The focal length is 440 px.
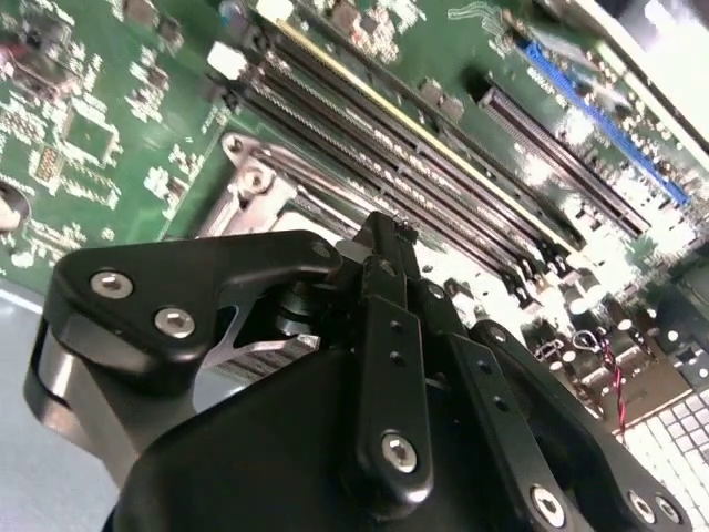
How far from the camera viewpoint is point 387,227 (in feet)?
0.481

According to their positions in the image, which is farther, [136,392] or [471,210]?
[471,210]

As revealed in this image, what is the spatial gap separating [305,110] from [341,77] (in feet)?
0.055

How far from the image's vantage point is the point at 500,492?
0.066m

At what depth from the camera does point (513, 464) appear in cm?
6.8

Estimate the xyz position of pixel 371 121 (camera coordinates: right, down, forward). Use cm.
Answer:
(0.6, -5.0, 15.2)

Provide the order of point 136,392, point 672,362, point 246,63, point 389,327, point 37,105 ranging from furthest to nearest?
point 672,362 → point 37,105 → point 246,63 → point 389,327 → point 136,392

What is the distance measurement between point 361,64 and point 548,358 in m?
0.163

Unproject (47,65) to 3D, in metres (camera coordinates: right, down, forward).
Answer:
(-0.098, -0.063, 0.139)

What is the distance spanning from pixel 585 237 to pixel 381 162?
3.67 inches

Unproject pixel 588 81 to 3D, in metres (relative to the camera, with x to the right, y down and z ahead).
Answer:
(0.060, -0.047, 0.111)

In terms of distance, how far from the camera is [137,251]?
0.270ft

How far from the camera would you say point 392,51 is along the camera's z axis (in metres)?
0.143

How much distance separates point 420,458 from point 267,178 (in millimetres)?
124

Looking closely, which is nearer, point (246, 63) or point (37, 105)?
point (246, 63)

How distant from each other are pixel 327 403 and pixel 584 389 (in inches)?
7.30

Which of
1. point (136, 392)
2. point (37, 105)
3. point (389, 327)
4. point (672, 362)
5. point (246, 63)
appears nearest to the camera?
point (136, 392)

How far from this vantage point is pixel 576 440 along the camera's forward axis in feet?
0.297

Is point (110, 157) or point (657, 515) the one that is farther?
point (110, 157)

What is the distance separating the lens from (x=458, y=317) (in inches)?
4.61

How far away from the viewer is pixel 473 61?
14.5 centimetres

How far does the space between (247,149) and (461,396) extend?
0.387 ft

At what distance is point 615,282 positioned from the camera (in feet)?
0.651
